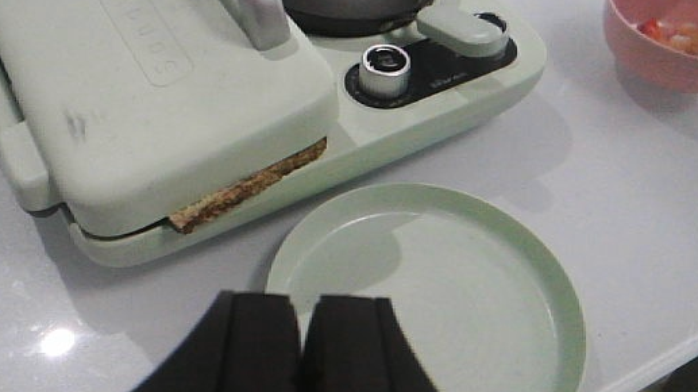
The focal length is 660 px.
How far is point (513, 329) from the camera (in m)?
0.395
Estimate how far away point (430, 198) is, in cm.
44.2
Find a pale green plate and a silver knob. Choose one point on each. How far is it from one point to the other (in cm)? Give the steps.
Pale green plate: pixel (486, 304), depth ≈ 40.5 cm
Silver knob: pixel (384, 68), depth ≈ 42.9 cm
Gap in the image plane ≈ 16.0 cm
Depth gap = 42.9 - 40.5 = 2.4 cm
Distance = sqrt(gap in the image plane^2 + depth gap^2) = sqrt(16.0^2 + 2.4^2) = 16.2 cm
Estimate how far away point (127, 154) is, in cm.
34.7
